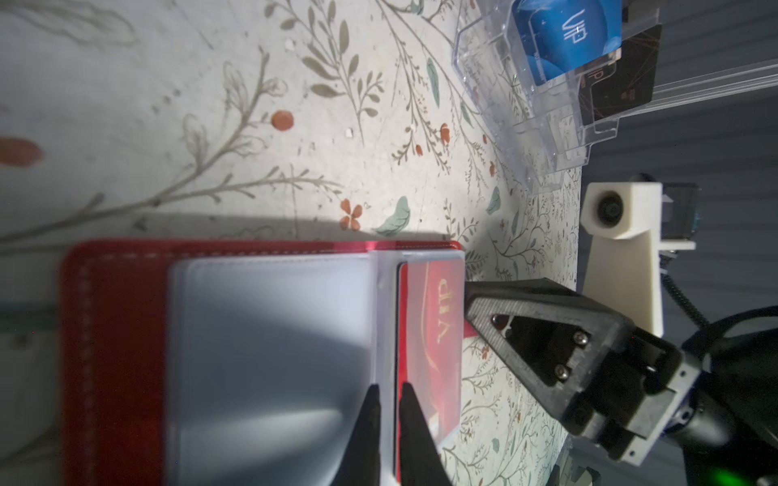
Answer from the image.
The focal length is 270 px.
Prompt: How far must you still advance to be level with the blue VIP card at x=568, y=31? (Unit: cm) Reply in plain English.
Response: Ignoring sideways offset, the blue VIP card at x=568, y=31 is ahead of the fingertips along the gripper's axis by 15.7 cm.

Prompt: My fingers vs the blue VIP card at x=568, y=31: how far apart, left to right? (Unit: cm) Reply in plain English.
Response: The side offset from the fingertips to the blue VIP card at x=568, y=31 works out to 11.9 cm to the right.

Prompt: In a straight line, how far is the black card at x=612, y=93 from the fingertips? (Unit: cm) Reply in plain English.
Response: Distance from the claw tips to the black card at x=612, y=93 is estimated at 30.3 cm.

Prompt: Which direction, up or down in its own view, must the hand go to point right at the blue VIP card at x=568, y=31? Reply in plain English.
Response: Pointing the TCP at the blue VIP card at x=568, y=31 means moving it in the image up.

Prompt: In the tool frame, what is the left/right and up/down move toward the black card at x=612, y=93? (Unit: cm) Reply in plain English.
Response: To center the black card at x=612, y=93 on the tool axis, the gripper moves 19.9 cm to the right and 9.0 cm up.

